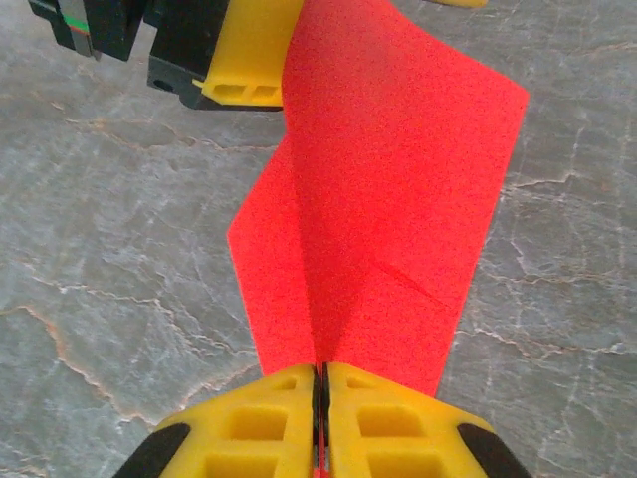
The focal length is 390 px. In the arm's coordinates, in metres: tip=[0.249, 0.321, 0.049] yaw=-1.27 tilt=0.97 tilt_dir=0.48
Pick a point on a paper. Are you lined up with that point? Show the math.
Paper: at (388, 179)
Where the gripper would land, going straight down: (351, 396)
Error right in the image: about 0.018 m
Error up in the image: about 0.074 m
Image right, in the arm's axes = (cos(yaw), sin(yaw)) = (cos(-1.27), sin(-1.27)) = (0.296, -0.955)
Image up, in the arm's axes = (-sin(yaw), cos(yaw)) = (0.955, 0.296)
Move = error right * image right + error up * image up = 0.018 * (0.296, -0.955) + 0.074 * (0.955, 0.296) = (0.076, 0.005) m
Target = tip + move = (0.249, 0.321) + (0.076, 0.005) = (0.325, 0.326) m
Length of the move = sqrt(0.076^2 + 0.005^2) = 0.076 m
Lined up (within 0.02 m)? 0.076 >= 0.02, so no
